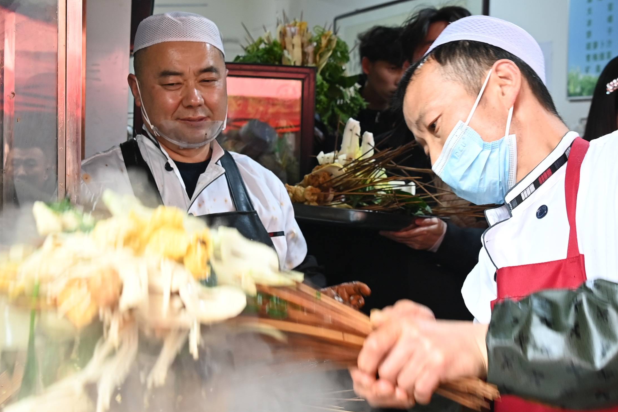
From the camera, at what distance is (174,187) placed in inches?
138

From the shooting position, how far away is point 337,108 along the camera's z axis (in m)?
5.39

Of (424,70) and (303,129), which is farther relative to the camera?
(303,129)

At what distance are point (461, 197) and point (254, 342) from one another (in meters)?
0.95

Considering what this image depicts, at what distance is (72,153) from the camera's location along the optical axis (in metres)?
2.59

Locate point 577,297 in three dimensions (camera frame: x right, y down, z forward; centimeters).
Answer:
(43, 15, 146)

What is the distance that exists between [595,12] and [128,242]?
5534 millimetres

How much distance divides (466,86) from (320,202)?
89.1 inches

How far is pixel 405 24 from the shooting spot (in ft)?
17.3

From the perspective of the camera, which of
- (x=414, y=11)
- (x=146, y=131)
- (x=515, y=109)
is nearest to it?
(x=515, y=109)

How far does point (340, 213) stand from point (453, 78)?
1.52 meters

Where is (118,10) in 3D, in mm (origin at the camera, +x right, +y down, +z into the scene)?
(-785, -800, 3891)

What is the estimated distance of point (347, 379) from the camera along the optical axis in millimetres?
3020

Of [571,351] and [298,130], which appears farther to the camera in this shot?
[298,130]

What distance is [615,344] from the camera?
4.56ft

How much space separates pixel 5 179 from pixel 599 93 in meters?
2.37

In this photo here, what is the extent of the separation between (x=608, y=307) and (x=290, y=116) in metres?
3.43

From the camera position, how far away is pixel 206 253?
143cm

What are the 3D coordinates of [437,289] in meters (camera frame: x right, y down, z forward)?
(0.59, 0.38, 4.20)

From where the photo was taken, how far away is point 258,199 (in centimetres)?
364

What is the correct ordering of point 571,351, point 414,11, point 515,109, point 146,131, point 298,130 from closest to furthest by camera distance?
point 571,351
point 515,109
point 146,131
point 298,130
point 414,11

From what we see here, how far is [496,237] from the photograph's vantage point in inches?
78.9

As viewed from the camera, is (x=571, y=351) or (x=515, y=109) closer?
(x=571, y=351)
